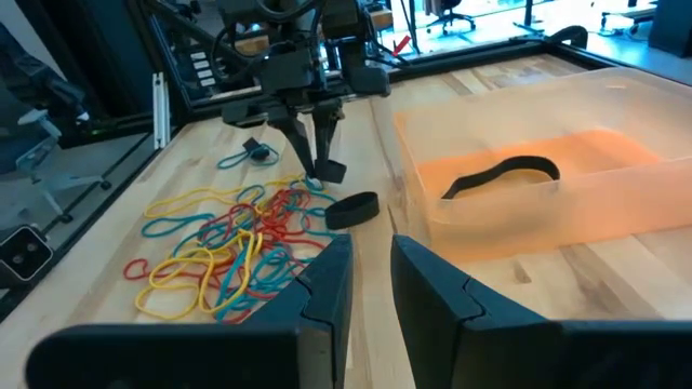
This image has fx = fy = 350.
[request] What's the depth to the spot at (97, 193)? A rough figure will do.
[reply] 2.4 metres
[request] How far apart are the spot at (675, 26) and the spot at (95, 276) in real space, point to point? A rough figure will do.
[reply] 3.7 metres
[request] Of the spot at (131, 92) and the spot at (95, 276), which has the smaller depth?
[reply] the spot at (95, 276)
